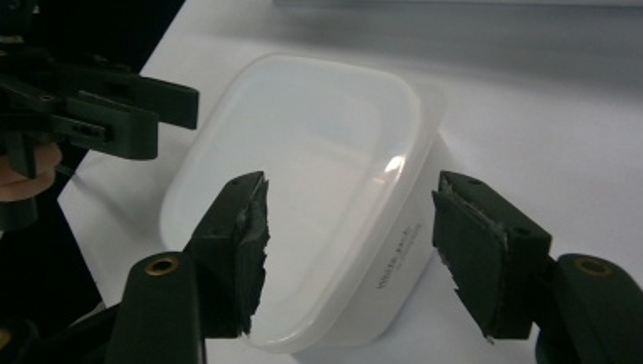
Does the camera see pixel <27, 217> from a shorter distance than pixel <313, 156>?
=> No.
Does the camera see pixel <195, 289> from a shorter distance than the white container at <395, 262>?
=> Yes.
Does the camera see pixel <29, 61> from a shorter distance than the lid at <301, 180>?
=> No.
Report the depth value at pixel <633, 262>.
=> Approx. 127 mm.
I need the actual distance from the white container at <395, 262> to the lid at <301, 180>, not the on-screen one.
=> Approx. 53 mm.
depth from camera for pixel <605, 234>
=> Approx. 135 mm.
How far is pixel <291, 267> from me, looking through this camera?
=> Approx. 129 mm.
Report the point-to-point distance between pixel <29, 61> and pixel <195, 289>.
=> Approx. 212 mm.
